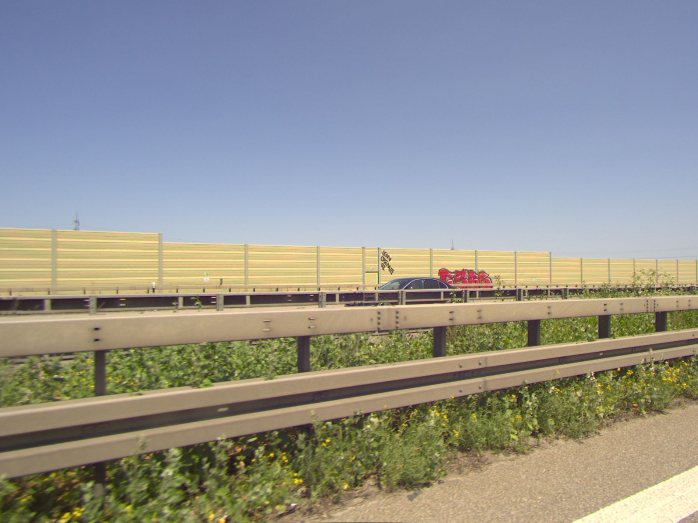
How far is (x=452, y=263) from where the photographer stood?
3591cm

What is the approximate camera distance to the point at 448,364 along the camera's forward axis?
345cm

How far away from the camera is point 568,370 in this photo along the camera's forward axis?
166 inches

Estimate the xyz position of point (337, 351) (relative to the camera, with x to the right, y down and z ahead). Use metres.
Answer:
(-0.11, 0.83, 4.14)

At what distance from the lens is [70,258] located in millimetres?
23201

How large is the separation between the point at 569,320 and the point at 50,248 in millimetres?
25154

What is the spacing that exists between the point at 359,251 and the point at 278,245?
618cm

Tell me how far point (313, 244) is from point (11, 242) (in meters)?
16.4

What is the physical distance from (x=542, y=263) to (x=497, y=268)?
630cm

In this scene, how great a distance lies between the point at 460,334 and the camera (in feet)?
20.3

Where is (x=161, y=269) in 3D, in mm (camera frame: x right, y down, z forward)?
(-10857, 435, 25287)

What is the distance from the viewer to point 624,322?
21.9 feet

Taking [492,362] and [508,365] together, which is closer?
[492,362]

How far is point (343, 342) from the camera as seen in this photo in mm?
4107

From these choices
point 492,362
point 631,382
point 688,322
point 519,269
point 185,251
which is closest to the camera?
point 492,362

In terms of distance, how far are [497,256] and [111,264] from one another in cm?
3028

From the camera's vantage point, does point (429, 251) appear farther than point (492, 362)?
Yes

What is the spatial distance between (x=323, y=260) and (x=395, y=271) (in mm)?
6187

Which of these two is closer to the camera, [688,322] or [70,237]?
[688,322]

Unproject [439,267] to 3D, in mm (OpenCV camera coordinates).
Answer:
(7562, 506, 35288)

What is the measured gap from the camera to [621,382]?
14.6ft

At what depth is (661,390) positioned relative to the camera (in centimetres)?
455

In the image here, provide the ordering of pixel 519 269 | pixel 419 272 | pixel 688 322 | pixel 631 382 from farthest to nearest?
pixel 519 269 → pixel 419 272 → pixel 688 322 → pixel 631 382
